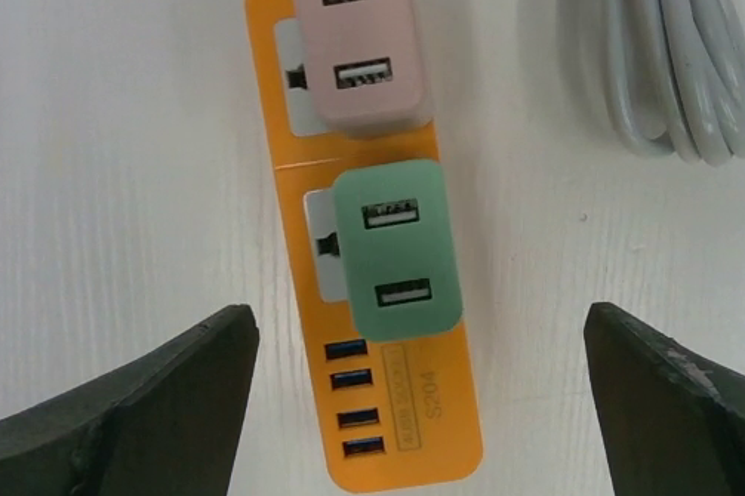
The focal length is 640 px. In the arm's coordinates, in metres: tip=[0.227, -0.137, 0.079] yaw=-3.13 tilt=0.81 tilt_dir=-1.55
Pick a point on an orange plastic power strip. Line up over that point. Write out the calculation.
Orange plastic power strip: pixel (419, 393)
Where the gripper would land: (419, 318)
Offset right in the image ≈ -0.001 m
Offset up in the image ≈ -0.031 m
Image right, in the arm's axes = (cos(yaw), sin(yaw)) = (cos(-3.13), sin(-3.13)) = (-1.000, -0.012)
Image up, in the arm's axes = (-sin(yaw), cos(yaw)) = (0.012, -1.000)
Move = offset right × image right + offset up × image up = -0.001 × (-1.000, -0.012) + (-0.031) × (0.012, -1.000) = (0.001, 0.031) m
Target = tip + move = (0.227, -0.137) + (0.001, 0.031) = (0.228, -0.106) m
Distance to move = √(0.001² + 0.031²) = 0.031 m
Lined up before the move (within 0.02 m)? 0.031 ≥ 0.02, so no
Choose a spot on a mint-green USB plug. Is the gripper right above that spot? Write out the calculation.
Mint-green USB plug: pixel (393, 225)
Where the gripper would land: (419, 318)
Offset right in the image ≈ -0.005 m
Offset up in the image ≈ 0.022 m
Image right, in the arm's axes = (cos(yaw), sin(yaw)) = (cos(-3.13), sin(-3.13)) = (-1.000, -0.012)
Image up, in the arm's axes = (-sin(yaw), cos(yaw)) = (0.012, -1.000)
Move = offset right × image right + offset up × image up = -0.005 × (-1.000, -0.012) + 0.022 × (0.012, -1.000) = (0.005, -0.022) m
Target = tip + move = (0.227, -0.137) + (0.005, -0.022) = (0.232, -0.159) m
Distance to move = √(0.005² + (-0.022)²) = 0.023 m
Lined up (within 0.02 m)? 0.023 ≥ 0.02, so no
